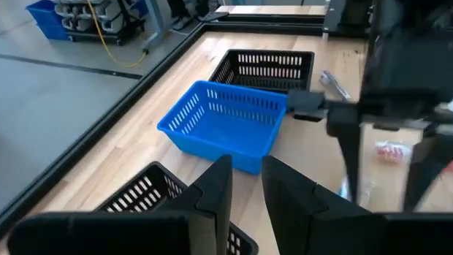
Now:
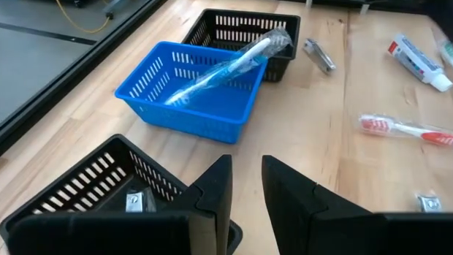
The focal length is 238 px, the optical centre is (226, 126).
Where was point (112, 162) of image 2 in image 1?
[150, 185]
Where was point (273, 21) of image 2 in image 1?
[290, 57]
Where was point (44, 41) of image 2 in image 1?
[90, 76]
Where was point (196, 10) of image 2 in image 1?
[222, 48]
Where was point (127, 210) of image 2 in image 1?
hidden
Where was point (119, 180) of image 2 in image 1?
[155, 200]
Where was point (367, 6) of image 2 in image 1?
[382, 37]
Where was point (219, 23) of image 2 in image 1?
[241, 61]
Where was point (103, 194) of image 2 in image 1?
[142, 213]
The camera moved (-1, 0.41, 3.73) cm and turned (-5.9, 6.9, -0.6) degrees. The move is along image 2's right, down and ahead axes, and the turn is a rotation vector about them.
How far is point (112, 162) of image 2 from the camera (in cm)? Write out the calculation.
Match in image 1: (150, 185)
Lens distortion: small
With the camera's turn undone = (150, 185) rotated by (5.9, -6.9, 0.6) degrees = (118, 161)
Disparity in x = 118 - 112 = 6 px, too small to triangulate
Estimated depth ~ 24.4 cm
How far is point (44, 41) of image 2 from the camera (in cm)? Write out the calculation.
Match in image 1: (90, 76)
Lens distortion: small
With the camera's turn undone = (90, 76) rotated by (5.9, -6.9, 0.6) degrees = (45, 43)
Disparity in y = 43 - 41 = 2 px, too small to triangulate
Estimated depth ~ 204.8 cm
